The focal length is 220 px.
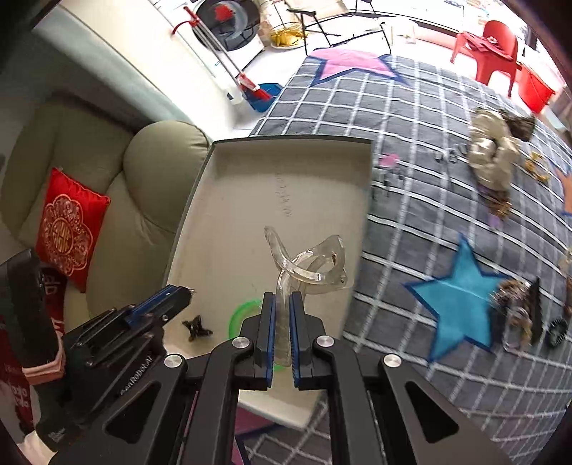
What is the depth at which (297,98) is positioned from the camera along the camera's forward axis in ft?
0.949

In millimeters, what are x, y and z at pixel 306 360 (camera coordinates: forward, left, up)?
(68, -9, -41)

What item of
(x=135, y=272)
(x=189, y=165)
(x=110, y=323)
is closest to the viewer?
(x=110, y=323)

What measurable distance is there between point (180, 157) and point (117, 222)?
29.9 cm

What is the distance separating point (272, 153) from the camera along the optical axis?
0.258 m

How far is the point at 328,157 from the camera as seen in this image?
0.233 meters

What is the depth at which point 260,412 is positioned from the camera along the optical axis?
167 mm

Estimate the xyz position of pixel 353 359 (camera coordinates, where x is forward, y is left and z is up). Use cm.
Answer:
(6.4, -2.5, -3.9)

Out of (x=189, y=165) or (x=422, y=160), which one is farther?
(x=189, y=165)

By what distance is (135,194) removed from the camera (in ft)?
1.639

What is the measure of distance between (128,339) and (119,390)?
40 millimetres

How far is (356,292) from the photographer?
19.9 centimetres

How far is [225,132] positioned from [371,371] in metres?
1.280

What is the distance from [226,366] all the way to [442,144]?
30.6 centimetres

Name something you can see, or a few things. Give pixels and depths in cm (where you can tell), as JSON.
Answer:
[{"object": "blanket", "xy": [410, 233], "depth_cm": 19.2}, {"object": "small black clip", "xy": [557, 330]}, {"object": "green ring", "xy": [237, 315]}, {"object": "gold scrunchie", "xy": [493, 157]}]

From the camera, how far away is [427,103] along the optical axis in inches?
8.47

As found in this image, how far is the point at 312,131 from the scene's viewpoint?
262 millimetres
